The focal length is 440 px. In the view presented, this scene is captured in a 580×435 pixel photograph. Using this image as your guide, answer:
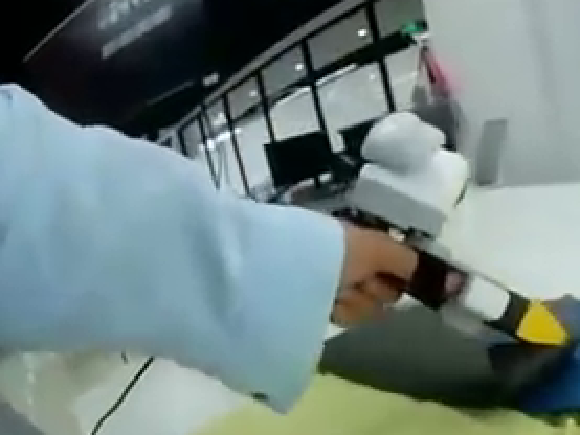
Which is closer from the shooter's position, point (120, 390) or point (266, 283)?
point (266, 283)

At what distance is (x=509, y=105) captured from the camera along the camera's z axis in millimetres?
2440

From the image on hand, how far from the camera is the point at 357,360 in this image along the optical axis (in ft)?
1.41

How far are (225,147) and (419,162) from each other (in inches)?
245.85

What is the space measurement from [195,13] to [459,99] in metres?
2.32

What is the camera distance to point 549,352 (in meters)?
0.26

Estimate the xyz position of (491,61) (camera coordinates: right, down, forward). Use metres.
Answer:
(1.161, -1.028, 2.459)

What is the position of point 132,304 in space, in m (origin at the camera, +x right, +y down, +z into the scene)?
(-0.085, 0.040, 0.221)

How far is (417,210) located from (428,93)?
8.893 feet

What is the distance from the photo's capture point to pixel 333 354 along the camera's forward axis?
0.46 m

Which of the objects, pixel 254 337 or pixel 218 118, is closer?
pixel 254 337

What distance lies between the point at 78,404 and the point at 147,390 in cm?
17.1

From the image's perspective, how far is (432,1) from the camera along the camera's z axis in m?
2.68

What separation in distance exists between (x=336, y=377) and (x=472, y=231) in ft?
1.67

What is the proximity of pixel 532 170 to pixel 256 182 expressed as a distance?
422.6cm

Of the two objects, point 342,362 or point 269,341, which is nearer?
point 269,341

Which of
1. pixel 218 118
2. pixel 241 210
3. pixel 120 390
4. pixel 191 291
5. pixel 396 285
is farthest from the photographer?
pixel 218 118

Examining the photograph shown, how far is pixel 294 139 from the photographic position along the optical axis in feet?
10.61

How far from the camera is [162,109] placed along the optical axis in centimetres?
91.8

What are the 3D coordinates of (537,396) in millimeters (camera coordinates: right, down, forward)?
(173, 128, 262)

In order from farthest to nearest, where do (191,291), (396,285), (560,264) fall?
(560,264)
(396,285)
(191,291)

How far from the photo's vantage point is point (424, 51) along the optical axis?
2.71 metres

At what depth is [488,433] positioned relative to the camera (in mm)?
256
